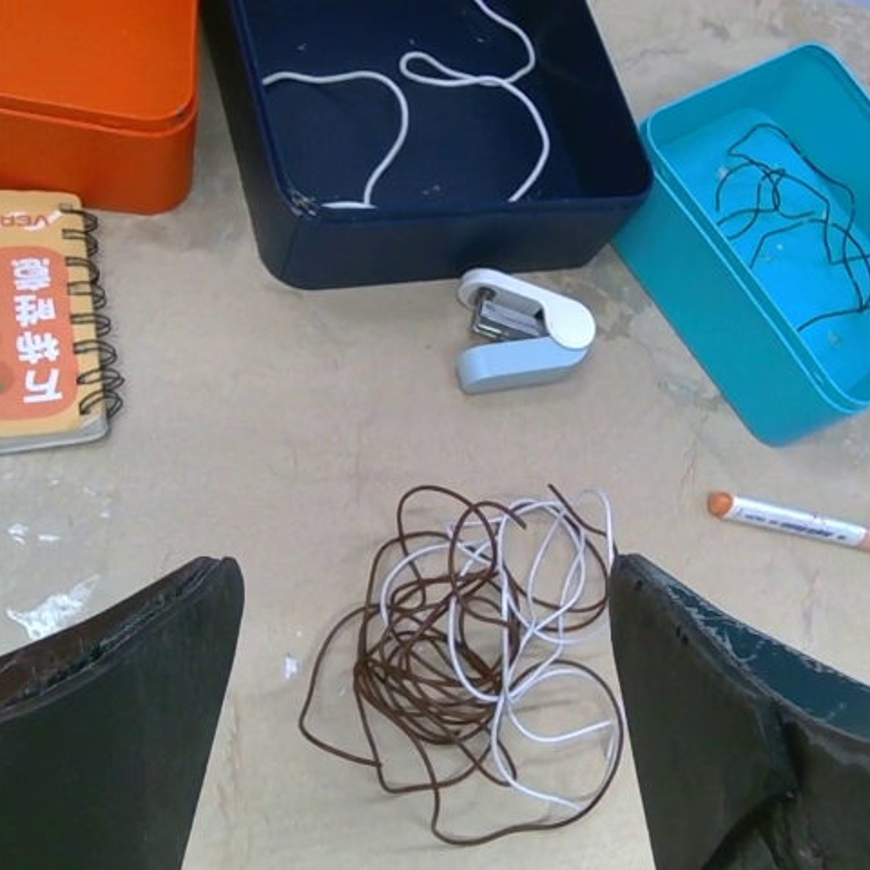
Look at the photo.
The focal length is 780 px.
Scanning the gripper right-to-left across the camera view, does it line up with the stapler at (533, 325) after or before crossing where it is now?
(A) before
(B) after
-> (A)
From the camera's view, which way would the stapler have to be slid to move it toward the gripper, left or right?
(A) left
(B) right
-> (A)
